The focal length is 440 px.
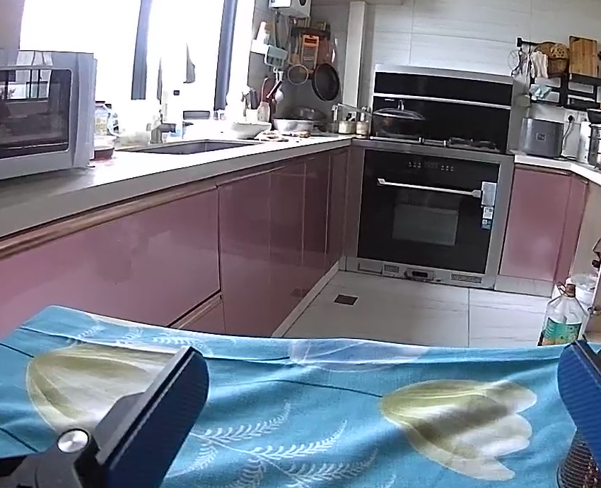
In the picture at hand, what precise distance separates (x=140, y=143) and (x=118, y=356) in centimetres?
127.6

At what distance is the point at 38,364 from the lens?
34.1 centimetres

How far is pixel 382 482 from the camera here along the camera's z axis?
0.812ft

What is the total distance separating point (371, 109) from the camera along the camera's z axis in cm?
264.3

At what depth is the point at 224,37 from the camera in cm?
223.2

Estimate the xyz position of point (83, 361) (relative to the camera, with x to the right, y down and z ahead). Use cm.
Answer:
(-20.3, 10.7, 35.6)

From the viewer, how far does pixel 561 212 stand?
2.024 meters

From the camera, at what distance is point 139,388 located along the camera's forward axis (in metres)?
0.333

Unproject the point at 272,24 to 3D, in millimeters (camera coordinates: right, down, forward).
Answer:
(-207, -1275, 2328)

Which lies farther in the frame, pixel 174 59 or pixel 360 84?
pixel 360 84

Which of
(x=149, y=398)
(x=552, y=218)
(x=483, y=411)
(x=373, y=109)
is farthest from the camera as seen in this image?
(x=373, y=109)

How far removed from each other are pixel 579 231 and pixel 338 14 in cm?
206.8

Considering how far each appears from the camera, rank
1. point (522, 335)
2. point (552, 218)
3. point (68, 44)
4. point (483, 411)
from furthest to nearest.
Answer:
point (552, 218), point (522, 335), point (68, 44), point (483, 411)

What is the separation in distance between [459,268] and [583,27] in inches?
71.20

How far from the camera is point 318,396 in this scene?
0.338 metres

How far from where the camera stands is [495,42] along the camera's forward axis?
93.63 inches

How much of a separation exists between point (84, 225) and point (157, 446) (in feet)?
2.331

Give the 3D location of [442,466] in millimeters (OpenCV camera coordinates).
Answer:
(90, 154, 258)

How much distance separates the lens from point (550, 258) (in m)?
2.123

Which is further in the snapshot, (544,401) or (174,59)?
(174,59)

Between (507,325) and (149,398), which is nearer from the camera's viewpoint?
(149,398)

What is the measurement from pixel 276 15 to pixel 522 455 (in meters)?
2.598

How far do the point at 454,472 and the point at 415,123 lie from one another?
7.794 feet
